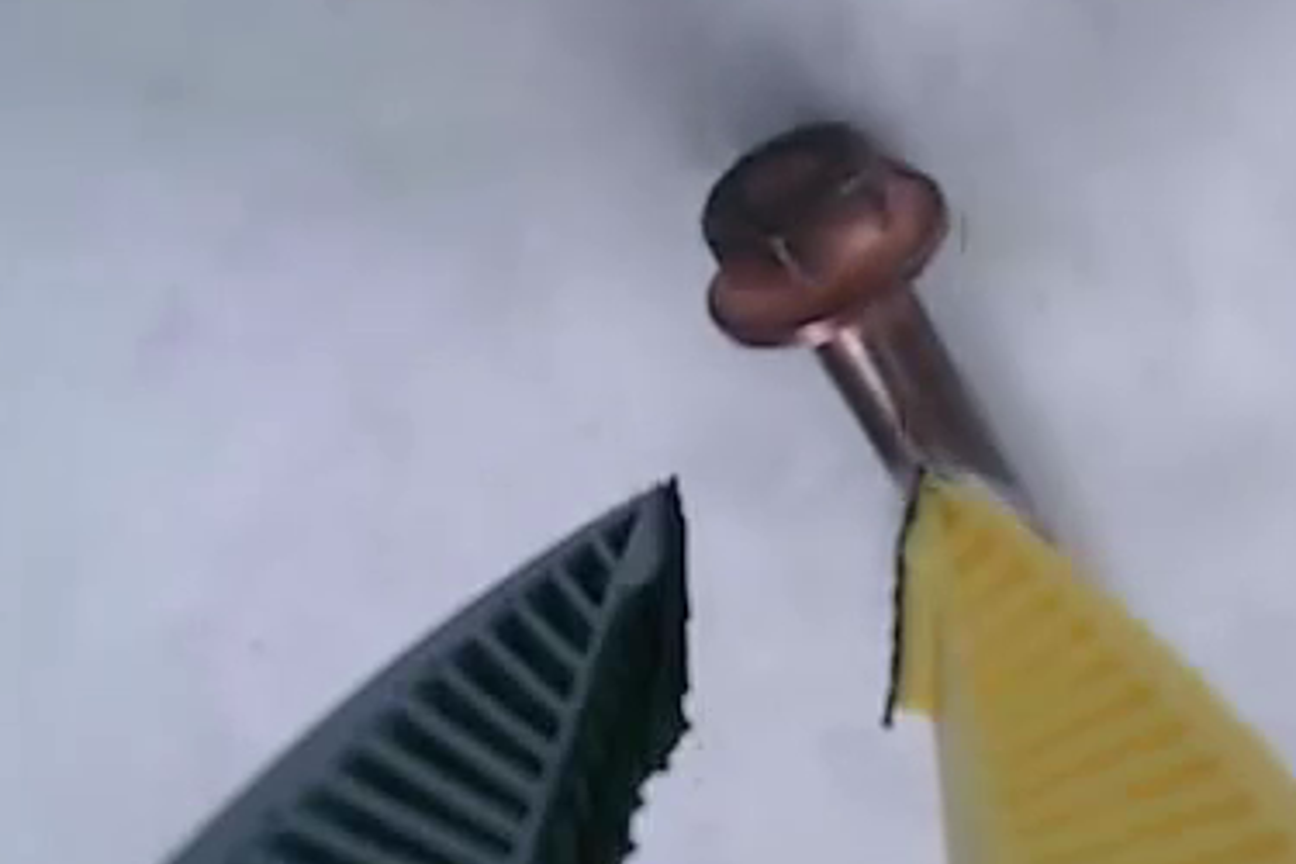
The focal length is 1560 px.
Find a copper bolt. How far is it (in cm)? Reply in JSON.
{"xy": [820, 229], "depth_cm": 11.9}
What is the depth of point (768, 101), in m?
0.13
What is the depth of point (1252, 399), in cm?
14.0
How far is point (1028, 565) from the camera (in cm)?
11.5
